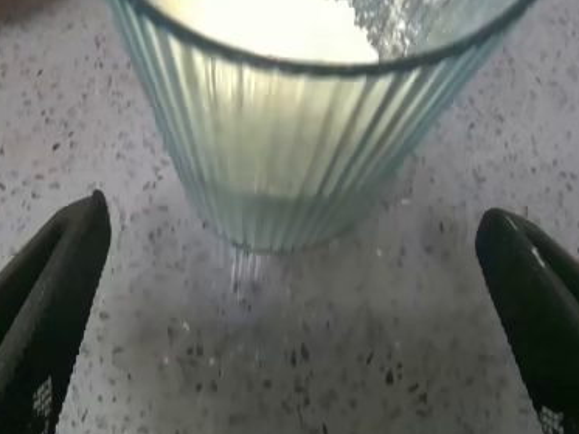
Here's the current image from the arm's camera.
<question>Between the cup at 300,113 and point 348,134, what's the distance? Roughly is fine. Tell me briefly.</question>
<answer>Best guess: 11 mm.</answer>
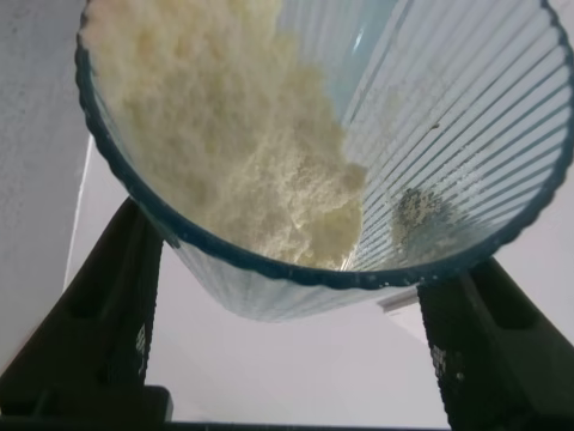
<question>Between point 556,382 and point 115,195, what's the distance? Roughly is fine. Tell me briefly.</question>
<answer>Best guess: 541 mm.</answer>
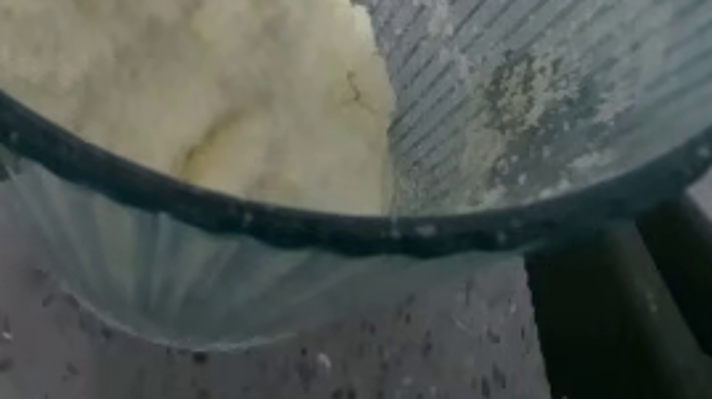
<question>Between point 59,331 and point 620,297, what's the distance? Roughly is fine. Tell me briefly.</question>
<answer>Best guess: 125 mm.</answer>
